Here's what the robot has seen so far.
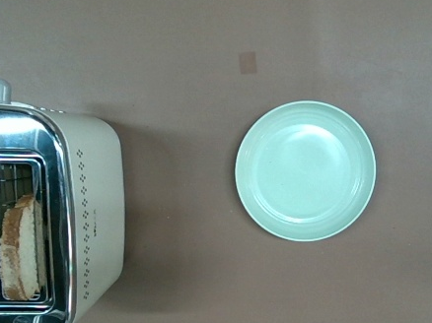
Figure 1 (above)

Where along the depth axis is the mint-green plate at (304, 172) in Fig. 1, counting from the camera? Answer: 553 mm
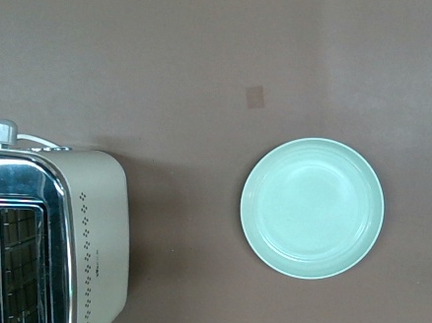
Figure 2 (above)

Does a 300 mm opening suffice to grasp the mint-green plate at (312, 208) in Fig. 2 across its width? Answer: Yes
